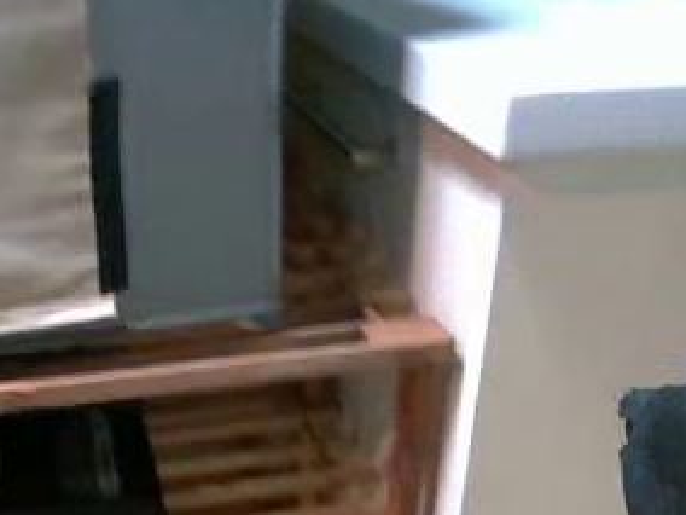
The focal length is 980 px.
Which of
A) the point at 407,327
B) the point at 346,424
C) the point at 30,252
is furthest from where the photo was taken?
the point at 346,424

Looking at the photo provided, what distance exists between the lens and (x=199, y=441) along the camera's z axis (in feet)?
2.752

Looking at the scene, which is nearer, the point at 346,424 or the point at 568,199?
the point at 568,199

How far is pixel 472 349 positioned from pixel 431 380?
0.041 meters

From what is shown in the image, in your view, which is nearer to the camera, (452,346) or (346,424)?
(452,346)

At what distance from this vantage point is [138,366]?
547 millimetres

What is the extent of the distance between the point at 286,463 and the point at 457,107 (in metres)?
0.396

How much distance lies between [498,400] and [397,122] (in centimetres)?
18.8

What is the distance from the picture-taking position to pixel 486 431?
1.957 feet

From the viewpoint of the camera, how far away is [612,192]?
53.6 centimetres

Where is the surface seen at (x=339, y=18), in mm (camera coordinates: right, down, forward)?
(-5, -162, 682)

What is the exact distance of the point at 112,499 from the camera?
2.322 ft

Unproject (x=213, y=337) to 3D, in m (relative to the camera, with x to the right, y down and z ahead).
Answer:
(-0.077, 0.047, 0.569)

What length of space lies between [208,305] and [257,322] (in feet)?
0.118

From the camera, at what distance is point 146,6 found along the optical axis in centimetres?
47.3

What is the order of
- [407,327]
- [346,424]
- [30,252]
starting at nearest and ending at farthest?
1. [30,252]
2. [407,327]
3. [346,424]

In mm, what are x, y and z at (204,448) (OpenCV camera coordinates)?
(-122, 166, 836)

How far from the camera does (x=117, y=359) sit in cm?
54.5

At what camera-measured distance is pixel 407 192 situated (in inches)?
25.34

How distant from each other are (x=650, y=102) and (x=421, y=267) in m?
0.179

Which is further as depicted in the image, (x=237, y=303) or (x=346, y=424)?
(x=346, y=424)

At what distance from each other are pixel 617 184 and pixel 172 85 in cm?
23.7

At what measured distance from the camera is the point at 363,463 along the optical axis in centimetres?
73.8
